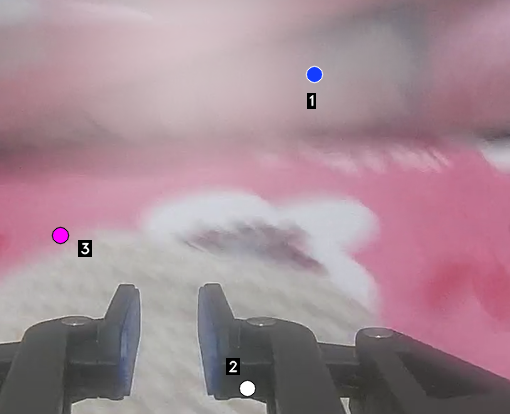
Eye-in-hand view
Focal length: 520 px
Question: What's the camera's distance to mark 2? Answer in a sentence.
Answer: Mark 2 sits 3.8in from the camera.

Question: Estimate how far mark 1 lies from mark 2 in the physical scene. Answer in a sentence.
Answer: A straight line from mark 2 to mark 1 would be 20.0in long.

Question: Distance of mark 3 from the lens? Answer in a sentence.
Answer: The depth of mark 3 is 20.2in.

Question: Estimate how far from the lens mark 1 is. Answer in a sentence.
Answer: The distance between the lens and mark 1 is 22.4in.

